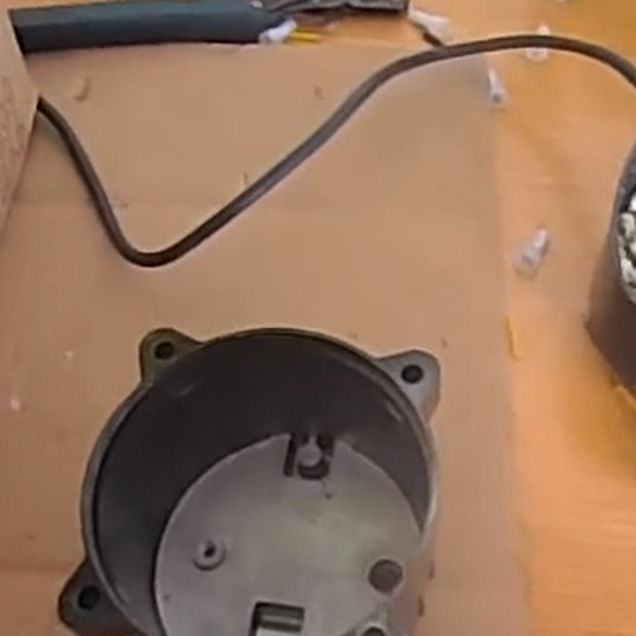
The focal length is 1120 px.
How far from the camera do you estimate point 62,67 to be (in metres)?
0.48

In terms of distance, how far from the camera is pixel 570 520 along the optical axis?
0.38 metres

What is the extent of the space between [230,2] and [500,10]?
0.412 ft

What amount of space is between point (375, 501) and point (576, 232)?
0.15 metres

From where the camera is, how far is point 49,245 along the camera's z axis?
1.412ft

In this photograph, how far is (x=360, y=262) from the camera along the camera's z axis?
43.1 centimetres

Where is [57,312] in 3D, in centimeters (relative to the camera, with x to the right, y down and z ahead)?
(-9.7, -0.3, 42.0)

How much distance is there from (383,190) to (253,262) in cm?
5.9

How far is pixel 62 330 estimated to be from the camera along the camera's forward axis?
41.8 cm

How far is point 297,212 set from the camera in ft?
1.45

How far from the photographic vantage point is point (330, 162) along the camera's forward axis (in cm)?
44.9

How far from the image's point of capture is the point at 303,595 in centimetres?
35.0

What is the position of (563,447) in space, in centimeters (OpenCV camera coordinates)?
(8.3, 4.3, 39.2)

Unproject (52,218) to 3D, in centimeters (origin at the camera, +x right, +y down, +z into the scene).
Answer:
(-10.4, -3.9, 43.7)

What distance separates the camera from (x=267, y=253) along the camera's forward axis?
1.424 ft
